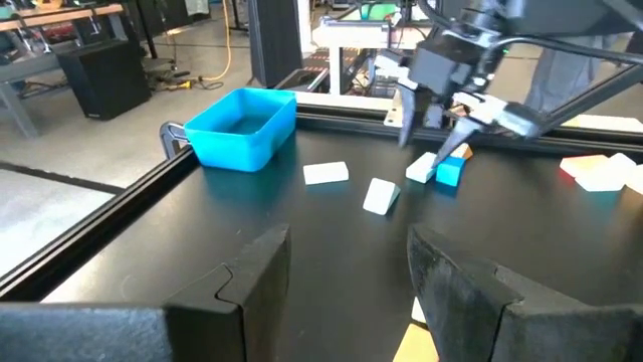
<question>In the camera view, which side of the blue block at pixel (450,173), left or right, faces away from the gripper? Format: JSON</question>
<answer>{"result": "right"}</answer>
<question>If the left and right halves of the photo were swapped, would the blue block at pixel (450,173) end up in the left half? Format: JSON</question>
<answer>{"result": "yes"}</answer>
<question>To place a caption next to the yellow block at pixel (416,336) outside the gap between the yellow block at pixel (416,336) and the gripper, should it sit to the left or right of the yellow block at pixel (416,336)? Format: JSON</question>
<answer>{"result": "right"}</answer>
